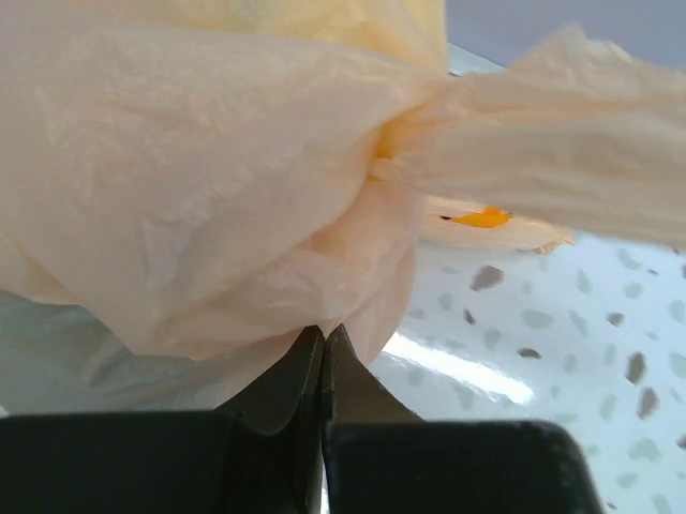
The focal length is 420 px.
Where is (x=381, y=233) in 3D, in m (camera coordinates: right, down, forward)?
(0.012, -0.010, 0.157)

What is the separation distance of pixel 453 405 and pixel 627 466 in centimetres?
12.0

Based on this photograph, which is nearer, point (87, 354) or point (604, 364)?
point (87, 354)

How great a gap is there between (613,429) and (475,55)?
259mm

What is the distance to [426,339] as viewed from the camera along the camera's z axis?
24.9 centimetres

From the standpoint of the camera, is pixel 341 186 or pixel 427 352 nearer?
pixel 341 186

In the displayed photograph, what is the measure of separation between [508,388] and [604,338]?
2.86 inches

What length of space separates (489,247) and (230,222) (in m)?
0.17

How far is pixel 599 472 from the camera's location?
25.4 centimetres

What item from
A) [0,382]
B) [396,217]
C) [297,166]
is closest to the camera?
[297,166]

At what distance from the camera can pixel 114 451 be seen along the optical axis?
0.117 feet

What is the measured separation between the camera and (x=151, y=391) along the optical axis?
222 mm

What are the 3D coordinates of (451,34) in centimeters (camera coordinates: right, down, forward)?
(6.8, -15.0, 27.5)

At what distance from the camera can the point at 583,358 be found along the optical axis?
0.857ft

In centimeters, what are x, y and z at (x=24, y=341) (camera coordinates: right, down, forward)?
(-17.5, 4.3, 22.1)

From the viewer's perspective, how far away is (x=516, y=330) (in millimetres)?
257

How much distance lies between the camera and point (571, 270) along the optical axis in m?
0.27

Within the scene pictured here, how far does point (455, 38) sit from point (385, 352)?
0.21 meters

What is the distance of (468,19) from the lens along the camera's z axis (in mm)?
269

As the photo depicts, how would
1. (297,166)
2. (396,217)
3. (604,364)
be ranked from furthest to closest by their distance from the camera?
(604,364)
(396,217)
(297,166)

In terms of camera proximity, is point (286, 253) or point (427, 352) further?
point (427, 352)

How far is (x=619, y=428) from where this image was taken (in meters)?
0.26

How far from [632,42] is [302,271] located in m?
0.25
